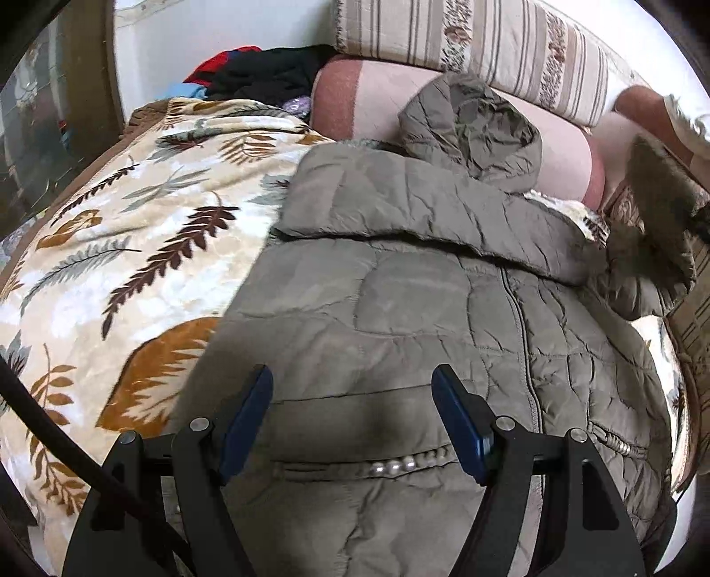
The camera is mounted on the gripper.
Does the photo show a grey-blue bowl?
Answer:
no
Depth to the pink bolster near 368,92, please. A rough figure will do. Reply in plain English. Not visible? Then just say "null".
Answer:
The z-distance from the camera to the pink bolster near 368,92 is 46 cm.
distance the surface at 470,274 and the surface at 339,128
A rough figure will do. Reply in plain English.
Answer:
distance from the surface at 470,274 to the surface at 339,128 is roughly 45 cm
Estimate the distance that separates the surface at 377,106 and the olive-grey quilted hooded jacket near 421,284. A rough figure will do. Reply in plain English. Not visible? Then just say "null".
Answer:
The surface at 377,106 and the olive-grey quilted hooded jacket near 421,284 are 45 cm apart.
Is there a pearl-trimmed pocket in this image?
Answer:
yes
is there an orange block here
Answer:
no
